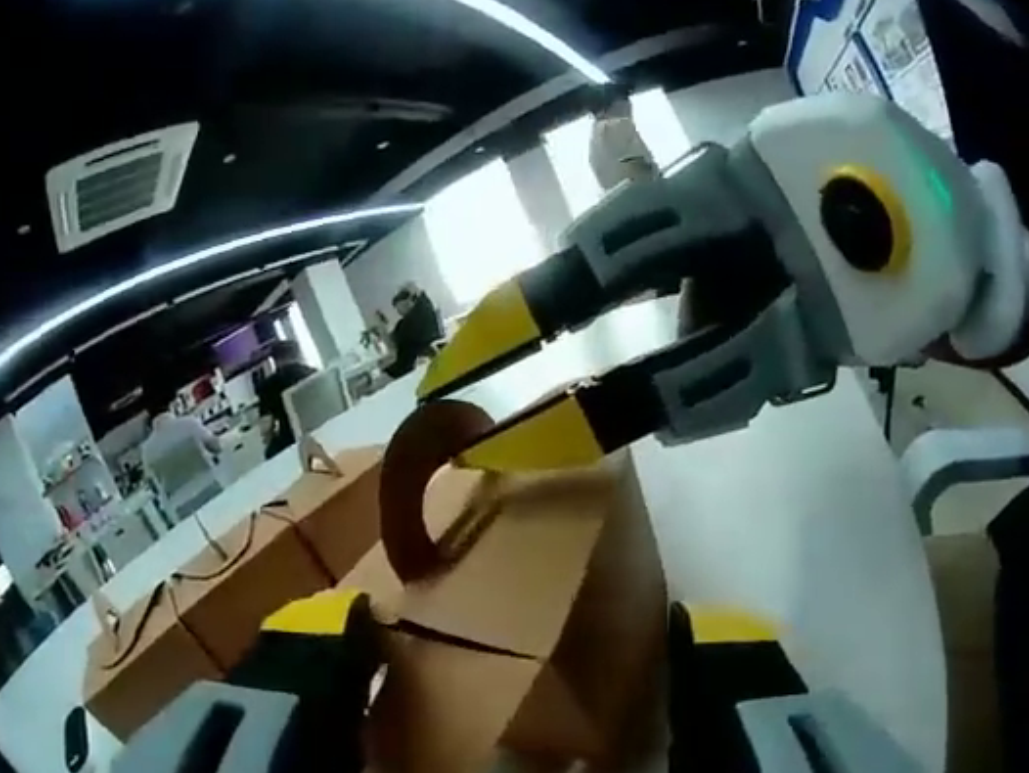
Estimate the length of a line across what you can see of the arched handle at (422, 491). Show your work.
Actual size: about 5.7 cm
Edge pixels: (397, 576), (450, 402)
Size in pixels = sqrt((450 - 397)^2 + (576 - 402)^2) = 182 px
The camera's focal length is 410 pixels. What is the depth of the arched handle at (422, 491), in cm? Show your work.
Depth = focal length * actual size / size in pixels = 410 * 5.7 / 182 = 12.8 cm
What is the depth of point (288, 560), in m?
0.209
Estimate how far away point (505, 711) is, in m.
0.070
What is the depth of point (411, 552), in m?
0.116
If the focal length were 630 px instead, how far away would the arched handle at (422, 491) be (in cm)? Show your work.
Depth = focal length * actual size / size in pixels = 630 * 5.7 / 182 = 19.7 cm
